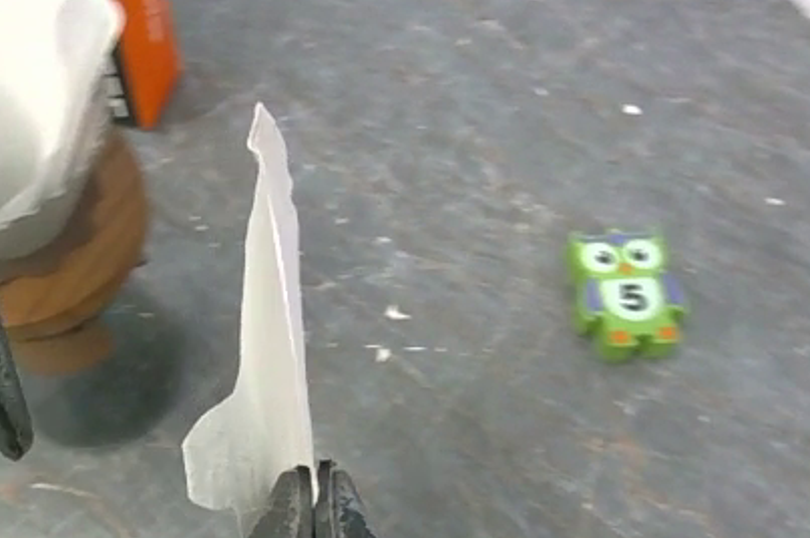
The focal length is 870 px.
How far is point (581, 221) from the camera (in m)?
0.49
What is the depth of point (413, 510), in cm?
42.0
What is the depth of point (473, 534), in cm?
41.6
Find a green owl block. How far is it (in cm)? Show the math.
Location: (628, 298)
Opposite edges: (576, 300), (680, 287)
Apparent size = √((680 − 576)² + (300 − 287)²) = 105 px
Physical size ≈ 5.6 cm
Distance = focal length × physical size / apparent size = 870 × 5.6 / 105 = 46.4 cm
